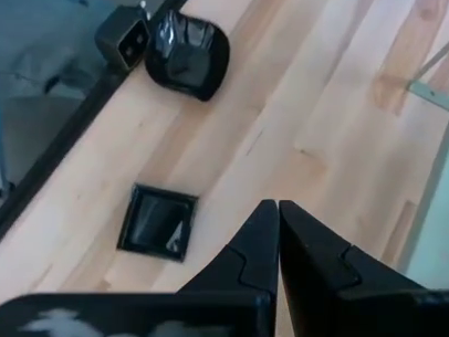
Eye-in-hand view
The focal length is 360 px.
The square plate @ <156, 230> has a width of 5.9 cm.
